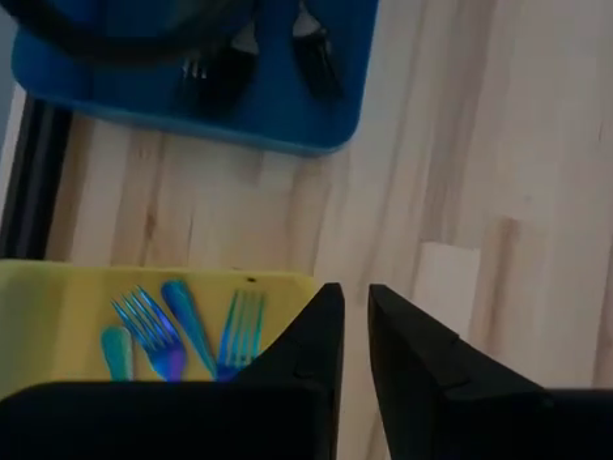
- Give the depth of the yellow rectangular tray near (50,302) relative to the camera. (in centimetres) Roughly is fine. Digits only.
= 28
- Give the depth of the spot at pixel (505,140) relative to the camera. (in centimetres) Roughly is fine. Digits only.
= 29
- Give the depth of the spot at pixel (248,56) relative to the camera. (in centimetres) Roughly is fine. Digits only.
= 29
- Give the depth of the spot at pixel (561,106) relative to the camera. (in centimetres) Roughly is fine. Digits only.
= 29
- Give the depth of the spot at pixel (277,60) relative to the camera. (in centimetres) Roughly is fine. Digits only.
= 29
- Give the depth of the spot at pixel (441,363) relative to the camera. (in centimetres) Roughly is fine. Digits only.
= 7
